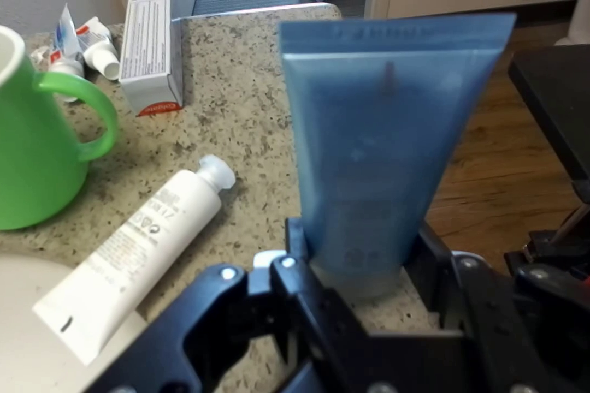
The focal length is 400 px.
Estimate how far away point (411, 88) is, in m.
0.10
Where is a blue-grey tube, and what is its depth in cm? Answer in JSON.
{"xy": [381, 125], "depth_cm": 10.6}
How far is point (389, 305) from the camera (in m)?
0.19
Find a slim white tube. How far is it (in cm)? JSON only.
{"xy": [140, 251], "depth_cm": 18.7}
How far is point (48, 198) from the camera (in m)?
0.22
